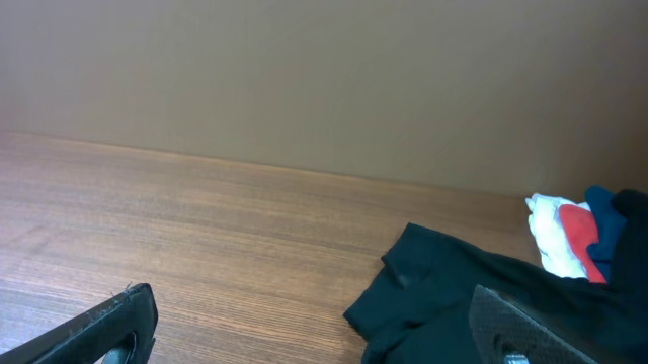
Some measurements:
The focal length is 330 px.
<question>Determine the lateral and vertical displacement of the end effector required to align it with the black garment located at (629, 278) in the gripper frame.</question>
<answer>Right by 33.9 cm; down by 17.6 cm.</answer>
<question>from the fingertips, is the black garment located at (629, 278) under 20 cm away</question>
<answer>No.</answer>
